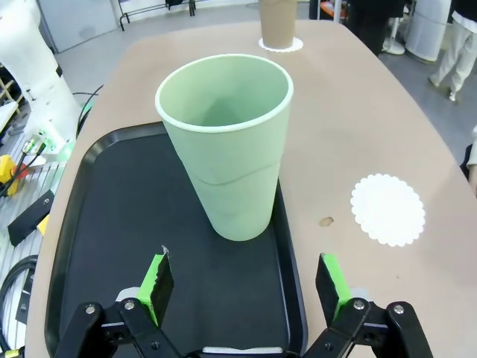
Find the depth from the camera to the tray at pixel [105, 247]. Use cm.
27.2 centimeters
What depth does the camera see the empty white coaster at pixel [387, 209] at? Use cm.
27.9 centimeters
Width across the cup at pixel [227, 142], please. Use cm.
7.4 centimeters
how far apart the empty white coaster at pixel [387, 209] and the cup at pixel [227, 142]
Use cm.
23.0 centimeters
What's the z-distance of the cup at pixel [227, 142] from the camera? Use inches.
5.5 inches
